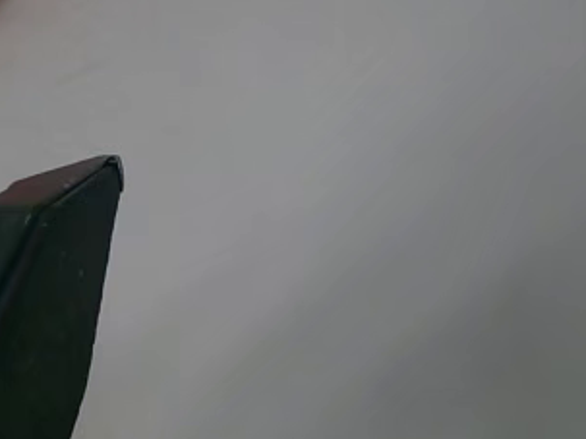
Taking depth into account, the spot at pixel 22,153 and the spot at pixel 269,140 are 7cm apart.
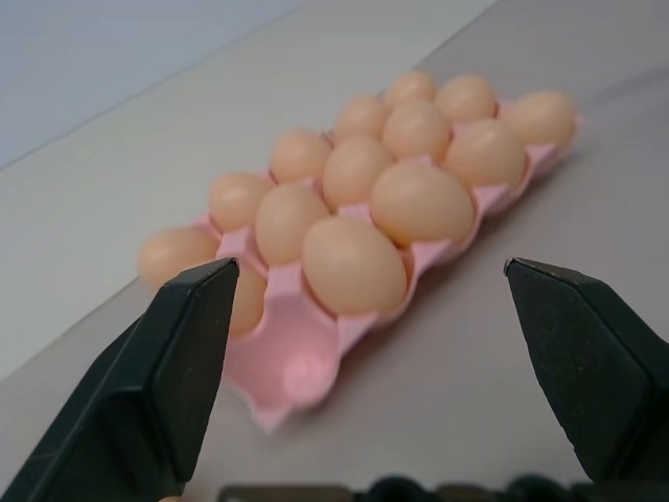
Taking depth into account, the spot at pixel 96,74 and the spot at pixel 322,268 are 51cm apart.
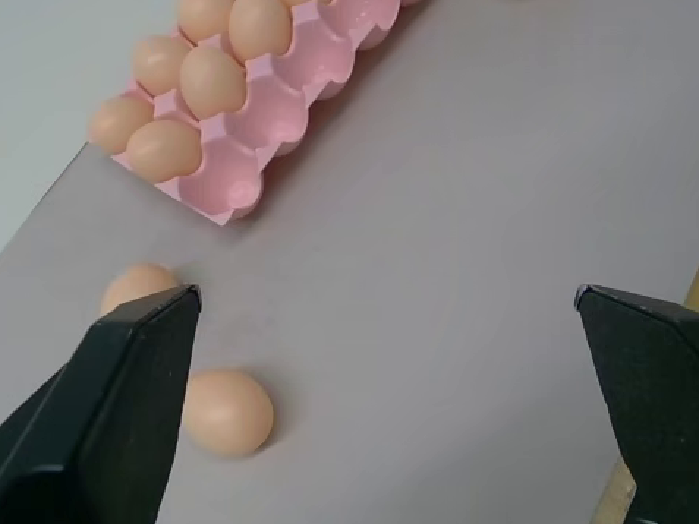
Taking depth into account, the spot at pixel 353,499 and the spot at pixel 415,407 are 5cm apart.
